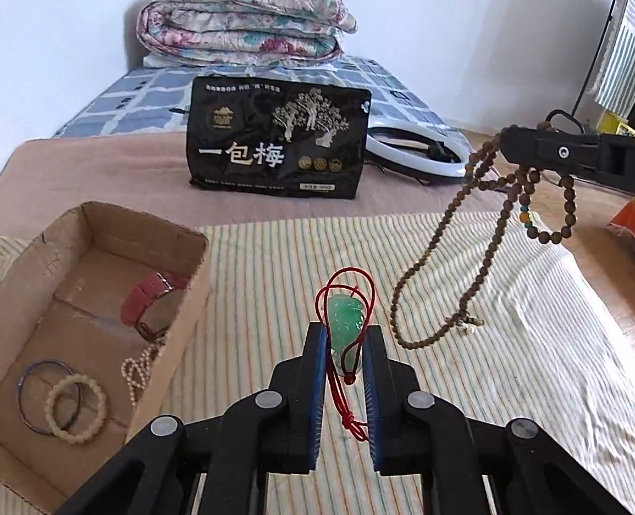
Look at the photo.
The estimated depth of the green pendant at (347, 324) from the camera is 13 cm.
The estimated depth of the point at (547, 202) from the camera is 132 cm.
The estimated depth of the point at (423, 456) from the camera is 6 cm.
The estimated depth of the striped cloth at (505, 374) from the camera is 29 cm.
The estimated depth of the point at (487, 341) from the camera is 32 cm.
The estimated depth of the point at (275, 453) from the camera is 7 cm.
